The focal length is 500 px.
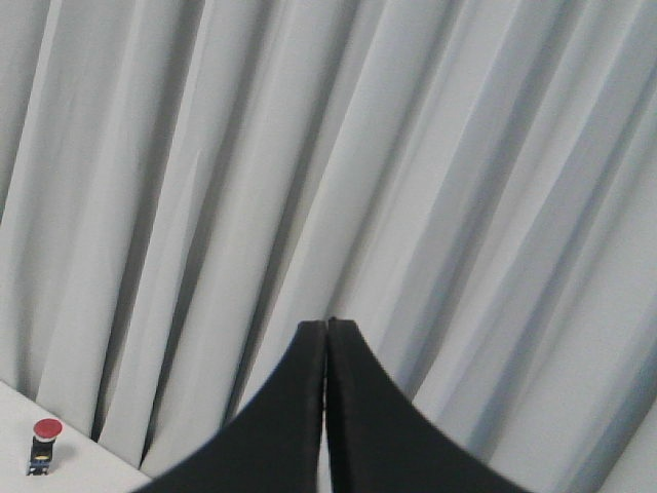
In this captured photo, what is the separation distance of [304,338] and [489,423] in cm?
62.9

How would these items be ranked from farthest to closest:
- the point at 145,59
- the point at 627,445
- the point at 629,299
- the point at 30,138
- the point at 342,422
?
the point at 30,138 → the point at 145,59 → the point at 627,445 → the point at 629,299 → the point at 342,422

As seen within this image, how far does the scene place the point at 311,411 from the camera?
77 millimetres

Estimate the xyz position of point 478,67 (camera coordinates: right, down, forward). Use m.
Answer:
(0.170, -0.185, 0.563)

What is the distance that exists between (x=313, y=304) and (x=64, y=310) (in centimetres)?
43.8

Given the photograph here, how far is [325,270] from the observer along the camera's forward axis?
0.670m

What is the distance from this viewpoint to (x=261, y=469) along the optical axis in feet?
0.198

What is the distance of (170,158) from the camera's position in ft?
2.320

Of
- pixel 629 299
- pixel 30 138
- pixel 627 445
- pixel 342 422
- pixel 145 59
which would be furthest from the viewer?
pixel 30 138

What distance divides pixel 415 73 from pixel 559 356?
14.80 inches

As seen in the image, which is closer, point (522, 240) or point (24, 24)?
point (522, 240)

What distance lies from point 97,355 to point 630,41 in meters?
0.848

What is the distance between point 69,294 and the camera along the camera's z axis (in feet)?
2.701

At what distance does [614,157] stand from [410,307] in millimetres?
286

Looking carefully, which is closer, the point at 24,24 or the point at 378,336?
the point at 378,336

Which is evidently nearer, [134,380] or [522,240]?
[522,240]

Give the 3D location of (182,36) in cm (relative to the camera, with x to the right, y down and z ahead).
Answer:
(-19.8, -27.4, 70.5)

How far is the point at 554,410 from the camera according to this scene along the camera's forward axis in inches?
23.25

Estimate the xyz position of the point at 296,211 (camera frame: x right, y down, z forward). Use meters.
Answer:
(-0.041, -0.033, 0.706)

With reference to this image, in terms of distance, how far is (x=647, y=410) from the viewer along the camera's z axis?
1.919ft

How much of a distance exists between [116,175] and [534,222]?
1.869 feet

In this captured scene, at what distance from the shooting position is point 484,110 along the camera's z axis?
57.5 cm

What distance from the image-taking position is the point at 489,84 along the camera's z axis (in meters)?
0.565
